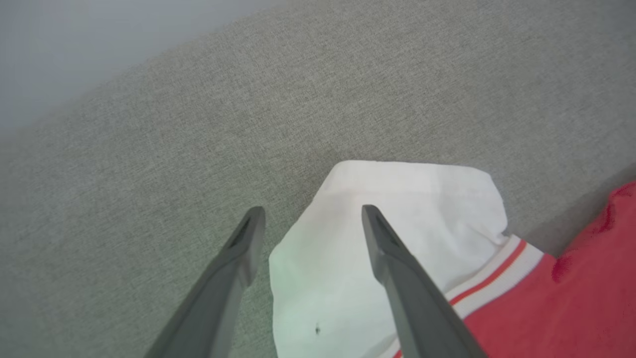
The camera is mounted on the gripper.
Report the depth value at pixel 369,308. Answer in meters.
Its depth is about 0.144 m.
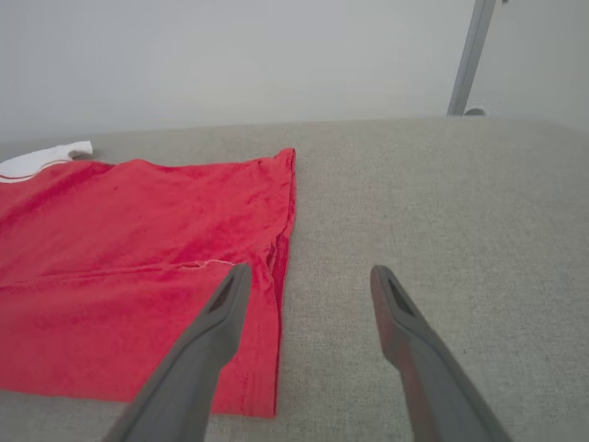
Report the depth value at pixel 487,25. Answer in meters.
Its depth is about 0.502 m.
